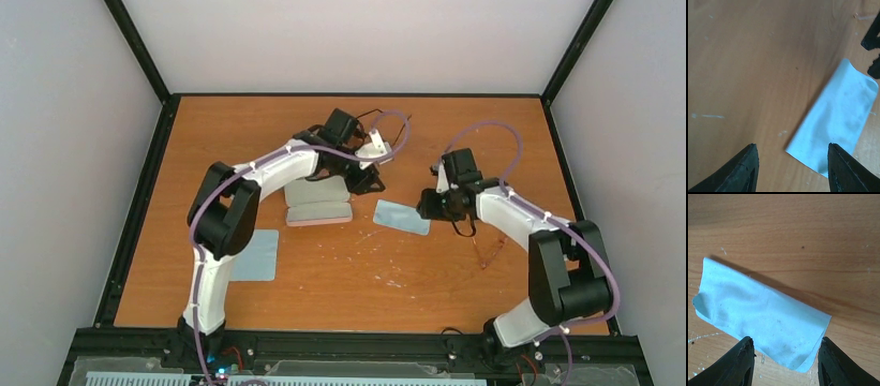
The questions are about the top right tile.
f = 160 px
What's the spatial distance between the spot at (783, 132) and the folded light-blue cloth at (836, 120)? Measure in millimetres. Leave out the unit.
Answer:
66
Compare the spot at (796, 114) with the spot at (798, 49): which one is closer to the camera?
Answer:
spot at (796, 114)
How far would I have to move to get from the spot at (798, 49) to the spot at (829, 67) in a straight line? Measure in millimetres. Leave out the unit.
Answer:
49
The spot at (796, 114) is how far from the spot at (810, 98)? Measure in millimetres. Leave out the unit.
Answer:
27
what depth is the folded light-blue cloth at (836, 120) at
Measure in millimetres. Leave out the unit.
Answer:
187
How far is the spot at (734, 113) from me, looking through this camera? Measure in millimetres. Leave out the unit.
Answer:
181
distance camera the spot at (810, 98)
Measure in millimetres. Leave out the unit.
Answer:
194
Give me the range from the camera to the spot at (829, 67). Measure in millimetres. Leave out the unit.
Answer:
211
